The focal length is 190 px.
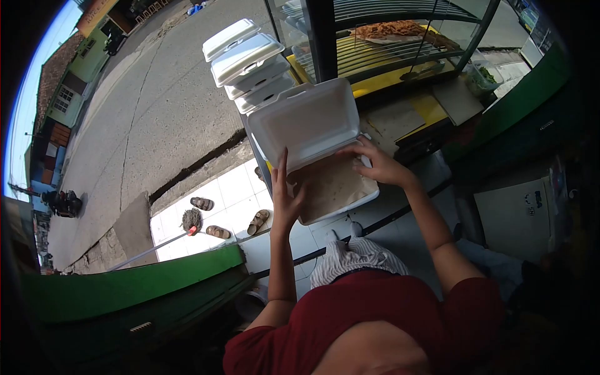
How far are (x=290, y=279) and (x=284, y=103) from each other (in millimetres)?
362

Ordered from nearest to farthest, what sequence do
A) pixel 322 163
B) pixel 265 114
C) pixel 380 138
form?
pixel 265 114 → pixel 322 163 → pixel 380 138

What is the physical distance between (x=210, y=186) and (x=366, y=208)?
4.534ft

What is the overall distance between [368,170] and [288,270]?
269mm

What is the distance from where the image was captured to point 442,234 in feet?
1.063

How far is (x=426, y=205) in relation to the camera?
1.066 feet

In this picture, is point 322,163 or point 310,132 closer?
point 310,132

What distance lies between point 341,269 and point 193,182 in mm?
1769

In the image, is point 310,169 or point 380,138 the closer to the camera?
point 310,169

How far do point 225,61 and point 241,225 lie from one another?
1.353 m

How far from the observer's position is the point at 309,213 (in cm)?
39.9

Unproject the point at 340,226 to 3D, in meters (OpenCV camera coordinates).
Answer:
(0.300, 0.300, 1.352)

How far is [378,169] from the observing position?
0.343 meters

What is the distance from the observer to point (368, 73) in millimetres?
460

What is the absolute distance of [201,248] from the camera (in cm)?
157.6

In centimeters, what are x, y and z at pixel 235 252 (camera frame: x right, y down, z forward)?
(-49.1, 52.2, 136.6)

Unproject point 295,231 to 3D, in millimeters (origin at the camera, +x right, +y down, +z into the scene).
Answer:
(-27, 356, 1432)

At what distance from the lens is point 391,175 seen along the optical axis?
327mm

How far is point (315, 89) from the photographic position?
0.296 m

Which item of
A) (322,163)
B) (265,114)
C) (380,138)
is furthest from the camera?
(380,138)

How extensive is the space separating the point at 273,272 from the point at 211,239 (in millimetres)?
1414

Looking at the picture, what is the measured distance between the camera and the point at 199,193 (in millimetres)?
1675

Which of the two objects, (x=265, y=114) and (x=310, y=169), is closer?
(x=265, y=114)
